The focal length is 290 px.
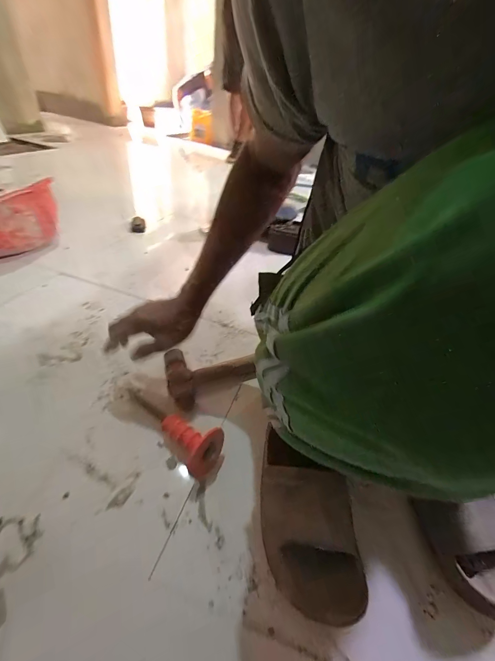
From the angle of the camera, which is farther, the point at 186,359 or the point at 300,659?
the point at 186,359

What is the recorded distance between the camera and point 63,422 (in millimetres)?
482

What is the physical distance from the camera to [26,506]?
384 mm

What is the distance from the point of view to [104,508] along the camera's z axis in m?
0.39

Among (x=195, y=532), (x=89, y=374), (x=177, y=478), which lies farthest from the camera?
(x=89, y=374)

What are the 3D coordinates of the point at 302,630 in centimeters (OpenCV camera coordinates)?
(6.1, 33.3, 31.7)

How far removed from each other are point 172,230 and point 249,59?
1027mm

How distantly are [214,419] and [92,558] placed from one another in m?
0.24

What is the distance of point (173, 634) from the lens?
1.005 feet

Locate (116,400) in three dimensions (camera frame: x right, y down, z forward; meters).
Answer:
(-0.238, 0.127, 0.517)

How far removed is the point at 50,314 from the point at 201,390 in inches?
17.14

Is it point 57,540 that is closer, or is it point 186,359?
point 57,540

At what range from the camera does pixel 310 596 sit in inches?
12.43

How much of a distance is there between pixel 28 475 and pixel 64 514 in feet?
0.29

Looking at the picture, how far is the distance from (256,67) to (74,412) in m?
0.54

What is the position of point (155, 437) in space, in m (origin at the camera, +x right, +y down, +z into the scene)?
(-0.152, 0.177, 0.472)

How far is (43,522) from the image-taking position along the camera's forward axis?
1.224 feet

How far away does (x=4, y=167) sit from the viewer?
1552mm

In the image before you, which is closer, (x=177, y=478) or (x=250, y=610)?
(x=250, y=610)

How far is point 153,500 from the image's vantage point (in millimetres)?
402

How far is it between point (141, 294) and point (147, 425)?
1.361 ft

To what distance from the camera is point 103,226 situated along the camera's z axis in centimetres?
99.3

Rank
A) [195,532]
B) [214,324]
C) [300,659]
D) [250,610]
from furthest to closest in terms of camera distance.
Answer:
[214,324]
[195,532]
[250,610]
[300,659]
